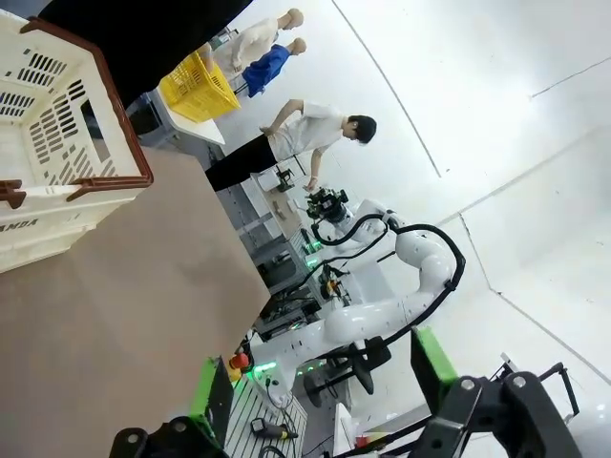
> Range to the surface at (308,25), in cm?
Roughly 405.1cm.
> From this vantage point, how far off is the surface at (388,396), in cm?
That's 357.7cm.
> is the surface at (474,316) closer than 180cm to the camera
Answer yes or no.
no
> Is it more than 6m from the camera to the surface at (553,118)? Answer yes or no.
no
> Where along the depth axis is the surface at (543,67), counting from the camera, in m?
The surface at (543,67) sits about 3.707m away.
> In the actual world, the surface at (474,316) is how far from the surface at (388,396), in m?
I get 1.583m.
